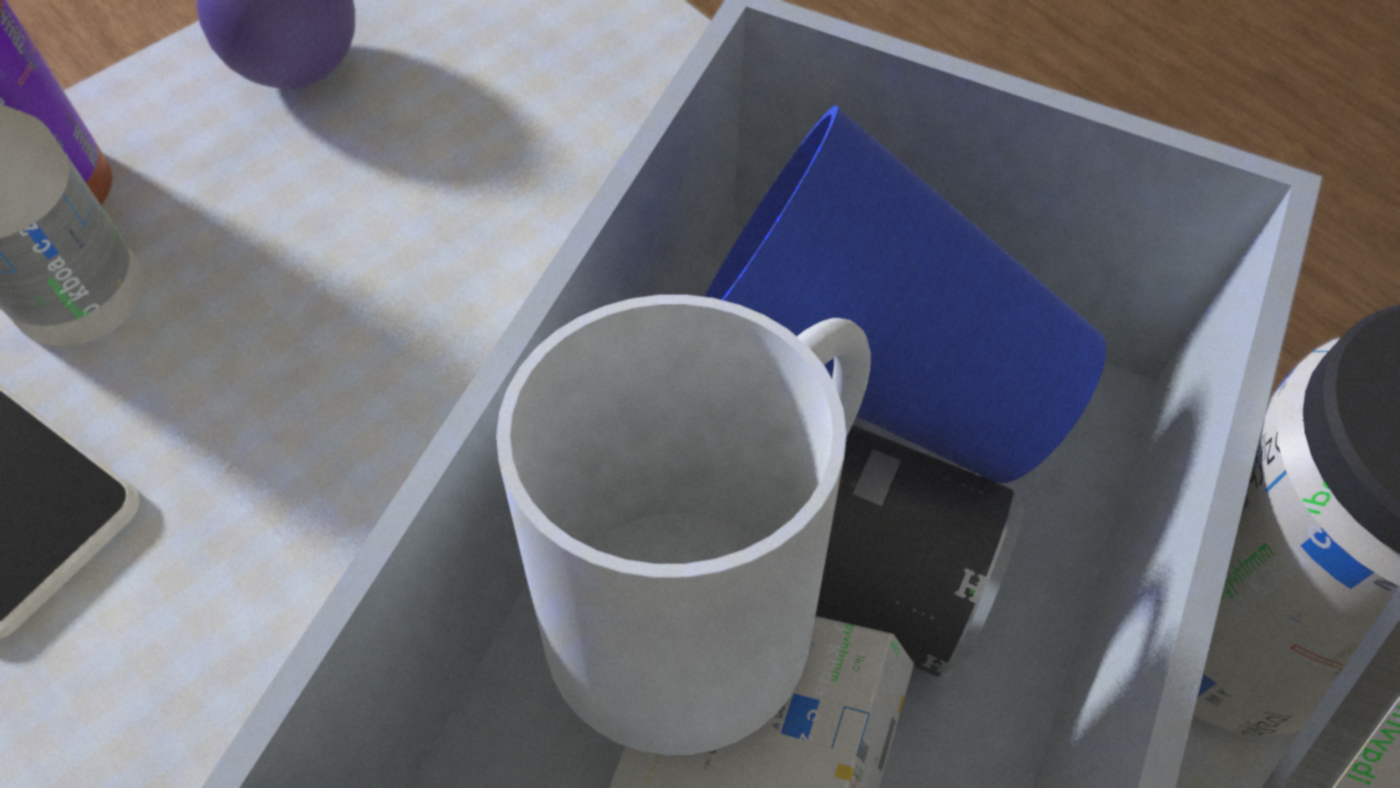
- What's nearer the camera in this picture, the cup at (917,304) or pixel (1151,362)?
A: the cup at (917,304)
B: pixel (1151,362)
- A
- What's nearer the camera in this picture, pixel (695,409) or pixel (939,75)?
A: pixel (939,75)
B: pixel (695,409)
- B
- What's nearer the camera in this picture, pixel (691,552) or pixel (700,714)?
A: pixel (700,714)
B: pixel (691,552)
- A
